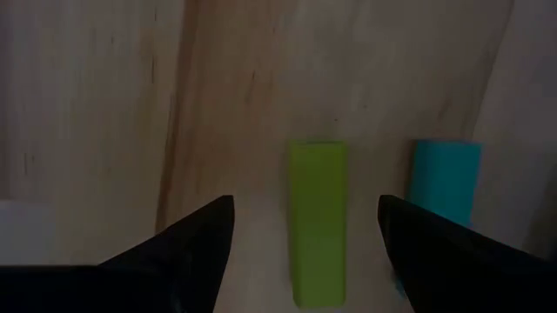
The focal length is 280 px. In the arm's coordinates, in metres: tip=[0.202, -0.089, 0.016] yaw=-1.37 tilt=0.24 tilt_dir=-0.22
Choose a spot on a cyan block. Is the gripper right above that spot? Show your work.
Cyan block: at (444, 183)
Spot straight below the gripper: (301, 200)
Offset right in the picture ≈ 0.062 m
Offset up in the picture ≈ 0.007 m
Picture right, in the arm's axes = (cos(yaw), sin(yaw)) = (cos(-1.37), sin(-1.37)) = (0.199, -0.980)
Picture up, in the arm's axes = (-sin(yaw), cos(yaw)) = (0.980, 0.199)
Move = offset right × picture right + offset up × picture up = 0.062 × (0.199, -0.980) + 0.007 × (0.980, 0.199) = (0.019, -0.059) m
Target = tip + move = (0.202, -0.089) + (0.019, -0.059) = (0.221, -0.148) m
Distance to move = √(0.019² + (-0.059)²) = 0.062 m
Lined up (within 0.02 m)? 0.062 ≥ 0.02, so no
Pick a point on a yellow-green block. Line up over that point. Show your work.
Yellow-green block: at (318, 222)
Spot straight below the gripper: (301, 200)
Offset right in the picture ≈ 0.007 m
Offset up in the picture ≈ -0.010 m
Picture right, in the arm's axes = (cos(yaw), sin(yaw)) = (cos(-1.37), sin(-1.37)) = (0.199, -0.980)
Picture up, in the arm's axes = (-sin(yaw), cos(yaw)) = (0.980, 0.199)
Move = offset right × picture right + offset up × picture up = 0.007 × (0.199, -0.980) + (-0.010) × (0.980, 0.199) = (-0.008, -0.009) m
Target = tip + move = (0.202, -0.089) + (-0.008, -0.009) = (0.194, -0.098) m
Distance to move = √((-0.008)² + (-0.009)²) = 0.012 m
Lined up to begin with (within 0.02 m)? 0.012 < 0.02, so yes
